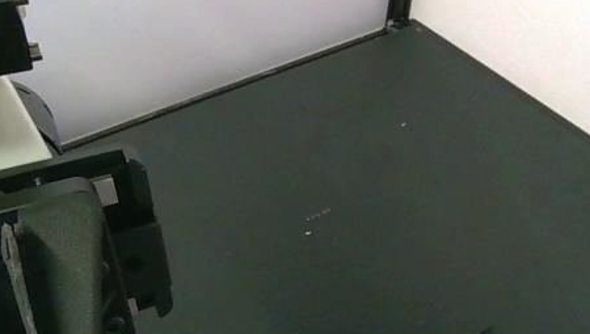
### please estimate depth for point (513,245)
About 615 mm from the camera.

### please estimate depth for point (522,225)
About 636 mm from the camera.

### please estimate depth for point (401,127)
About 756 mm from the camera.

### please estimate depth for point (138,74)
About 808 mm from the camera.

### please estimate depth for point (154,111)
About 798 mm from the camera.

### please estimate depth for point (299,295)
About 568 mm from the camera.

